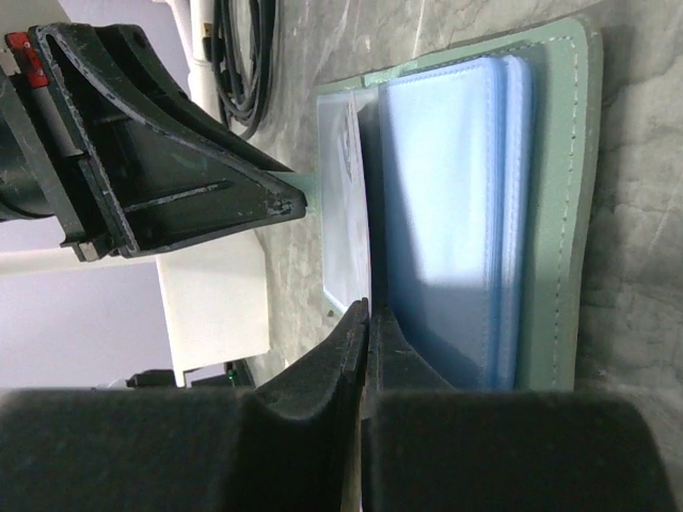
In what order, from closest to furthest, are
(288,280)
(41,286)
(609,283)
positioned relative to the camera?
(609,283) < (288,280) < (41,286)

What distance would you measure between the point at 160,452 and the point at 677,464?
0.083 m

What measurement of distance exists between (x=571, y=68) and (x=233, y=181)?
6.73 inches

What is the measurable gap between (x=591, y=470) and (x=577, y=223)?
0.206ft

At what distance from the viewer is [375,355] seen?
96 mm

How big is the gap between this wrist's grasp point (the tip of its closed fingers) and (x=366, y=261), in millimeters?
17

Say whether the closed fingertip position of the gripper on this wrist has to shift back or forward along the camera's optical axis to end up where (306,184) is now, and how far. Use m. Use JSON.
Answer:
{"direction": "forward", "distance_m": 0.083}

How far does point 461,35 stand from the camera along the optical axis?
11.3 centimetres

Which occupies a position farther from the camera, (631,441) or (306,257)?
(306,257)

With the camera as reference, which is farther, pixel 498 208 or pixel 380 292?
pixel 380 292

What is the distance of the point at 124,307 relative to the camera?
0.843 metres

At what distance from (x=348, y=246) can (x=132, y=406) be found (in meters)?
0.144

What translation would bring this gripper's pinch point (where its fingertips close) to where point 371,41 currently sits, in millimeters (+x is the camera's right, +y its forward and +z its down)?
(1, 11, -93)

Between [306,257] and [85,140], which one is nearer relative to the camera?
[85,140]

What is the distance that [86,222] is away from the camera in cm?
21.8

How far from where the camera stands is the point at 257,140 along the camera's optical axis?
364 mm

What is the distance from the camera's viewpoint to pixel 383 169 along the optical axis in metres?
0.143

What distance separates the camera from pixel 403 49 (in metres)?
0.141

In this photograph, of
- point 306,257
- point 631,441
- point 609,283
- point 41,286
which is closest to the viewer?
point 631,441

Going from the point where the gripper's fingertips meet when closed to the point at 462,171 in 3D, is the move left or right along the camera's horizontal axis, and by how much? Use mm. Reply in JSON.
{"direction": "right", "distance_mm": 17}

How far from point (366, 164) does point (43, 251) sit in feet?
1.580

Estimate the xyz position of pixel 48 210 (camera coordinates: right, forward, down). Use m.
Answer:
(-0.140, 0.237, -0.022)

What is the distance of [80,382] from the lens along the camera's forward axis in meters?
0.855

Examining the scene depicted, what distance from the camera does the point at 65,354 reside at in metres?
0.832

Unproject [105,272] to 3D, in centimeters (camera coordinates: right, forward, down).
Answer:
(-39.2, 81.3, 2.8)

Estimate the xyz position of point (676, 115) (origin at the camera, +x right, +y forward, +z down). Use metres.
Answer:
(0.052, 0.066, -0.022)
